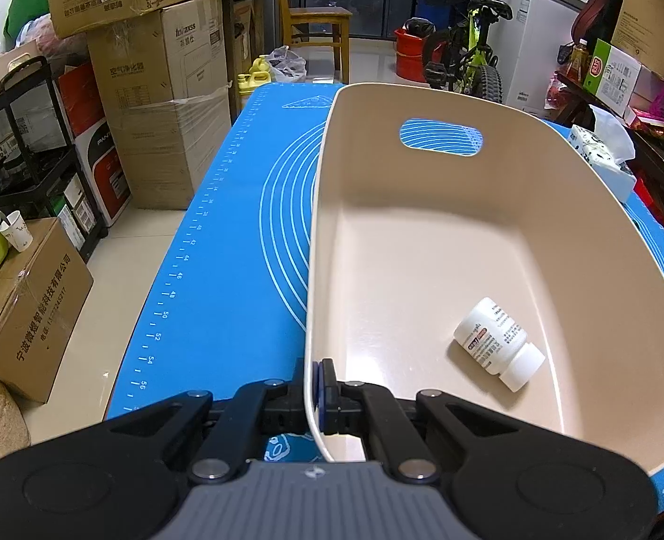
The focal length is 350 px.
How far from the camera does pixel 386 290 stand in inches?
10.48

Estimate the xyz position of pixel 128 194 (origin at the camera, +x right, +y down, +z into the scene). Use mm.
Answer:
(-663, -254, 998)

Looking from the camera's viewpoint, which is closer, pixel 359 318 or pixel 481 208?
pixel 359 318

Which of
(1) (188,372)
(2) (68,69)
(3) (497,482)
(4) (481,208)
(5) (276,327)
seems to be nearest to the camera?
(3) (497,482)

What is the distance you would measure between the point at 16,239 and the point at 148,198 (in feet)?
1.560

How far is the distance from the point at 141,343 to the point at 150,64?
0.758 m

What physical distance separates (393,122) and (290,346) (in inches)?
8.00

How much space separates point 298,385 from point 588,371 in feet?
0.703

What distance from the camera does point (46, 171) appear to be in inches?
25.43

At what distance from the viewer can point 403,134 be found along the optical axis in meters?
0.448

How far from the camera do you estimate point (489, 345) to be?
0.207 metres

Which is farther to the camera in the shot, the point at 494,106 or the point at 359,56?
the point at 359,56

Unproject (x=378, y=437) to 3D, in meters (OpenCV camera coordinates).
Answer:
(0.010, 0.036, 0.069)

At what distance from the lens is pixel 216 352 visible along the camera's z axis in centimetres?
22.4

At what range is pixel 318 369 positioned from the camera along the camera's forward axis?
0.361 feet

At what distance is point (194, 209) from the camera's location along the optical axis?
0.323 meters

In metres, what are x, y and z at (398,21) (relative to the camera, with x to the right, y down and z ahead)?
(0.589, -2.140, 2.439)

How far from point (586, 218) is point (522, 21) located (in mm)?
1402

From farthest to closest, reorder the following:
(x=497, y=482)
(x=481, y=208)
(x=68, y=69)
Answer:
(x=68, y=69), (x=481, y=208), (x=497, y=482)

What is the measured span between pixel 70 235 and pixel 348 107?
878mm

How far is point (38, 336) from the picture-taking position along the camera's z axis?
55.6cm

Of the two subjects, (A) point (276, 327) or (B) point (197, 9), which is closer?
(A) point (276, 327)

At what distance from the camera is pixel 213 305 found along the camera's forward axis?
25.0 cm
